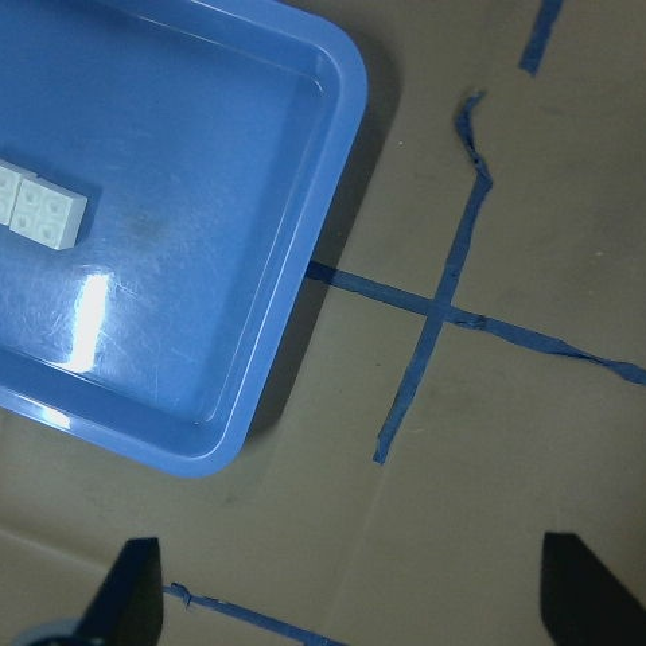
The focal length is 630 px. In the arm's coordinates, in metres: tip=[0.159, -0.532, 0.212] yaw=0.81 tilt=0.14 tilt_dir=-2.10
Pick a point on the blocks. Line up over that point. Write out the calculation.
Blocks: pixel (24, 202)
Where the gripper would land: (370, 367)
Offset right in the picture: about -0.198 m
Offset up in the picture: about 0.100 m
Picture right, in the arm's axes = (cos(yaw), sin(yaw)) = (cos(0.81), sin(0.81)) = (0.689, 0.724)
Picture up, in the arm's axes = (-sin(yaw), cos(yaw)) = (-0.724, 0.689)
Move = offset right * picture right + offset up * picture up = -0.198 * (0.689, 0.724) + 0.100 * (-0.724, 0.689) = (-0.209, -0.074) m
Goal = tip + move = (0.159, -0.532) + (-0.209, -0.074) = (-0.050, -0.606) m
Distance to move = sqrt((-0.209)^2 + (-0.074)^2) = 0.222 m
Lined up before the move (within 0.02 m)? 0.222 >= 0.02, so no
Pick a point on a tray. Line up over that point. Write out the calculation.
Tray: pixel (220, 269)
Where the gripper would land: (370, 367)
Offset right in the picture: about -0.090 m
Offset up in the picture: about 0.060 m
Picture right, in the arm's axes = (cos(yaw), sin(yaw)) = (cos(0.81), sin(0.81)) = (0.689, 0.724)
Picture up, in the arm's axes = (-sin(yaw), cos(yaw)) = (-0.724, 0.689)
Move = offset right * picture right + offset up * picture up = -0.090 * (0.689, 0.724) + 0.060 * (-0.724, 0.689) = (-0.105, -0.024) m
Goal = tip + move = (0.159, -0.532) + (-0.105, -0.024) = (0.054, -0.556) m
Distance to move = sqrt((-0.105)^2 + (-0.024)^2) = 0.108 m
Lined up before the move (within 0.02 m)? 0.108 >= 0.02, so no
